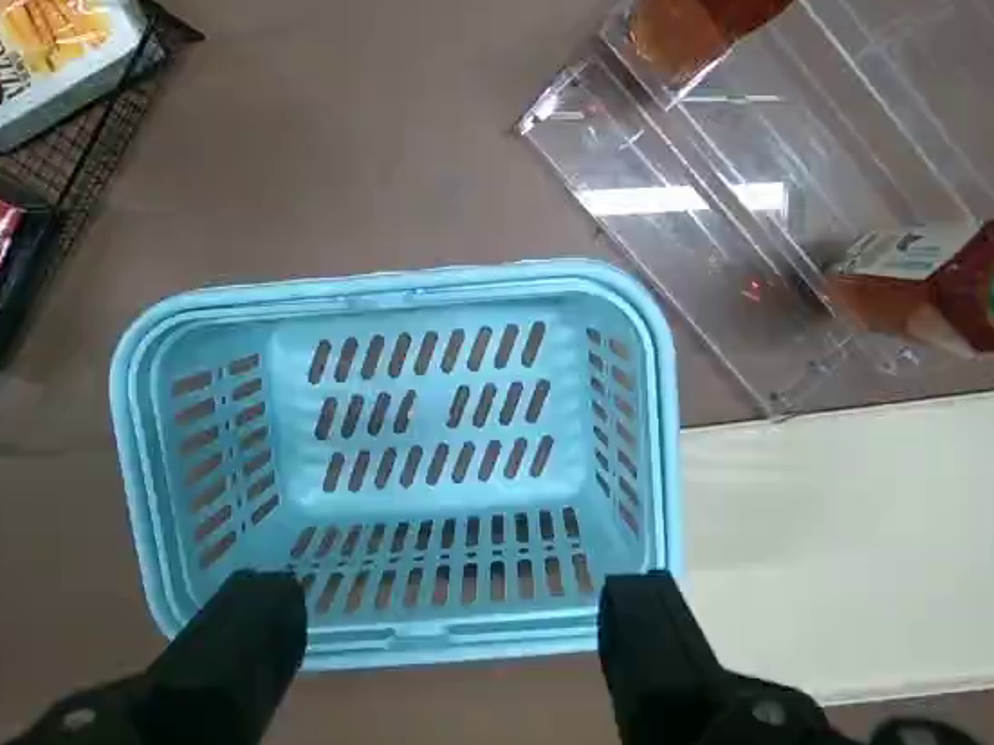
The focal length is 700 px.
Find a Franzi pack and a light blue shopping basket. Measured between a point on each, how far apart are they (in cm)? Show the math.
Franzi pack: pixel (35, 9), depth ~ 48.3 cm
Light blue shopping basket: pixel (394, 300), depth ~ 39.6 cm
Difference across the image ~ 33.8 cm
Depth difference = 48.3 - 39.6 = 8.7 cm
Straight-line distance = sqrt(difference across the image**2 + depth difference**2) = sqrt(33.8**2 + 8.7**2) = 34.9 cm
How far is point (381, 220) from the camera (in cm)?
55.5
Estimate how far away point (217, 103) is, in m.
0.541
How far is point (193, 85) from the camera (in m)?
0.539
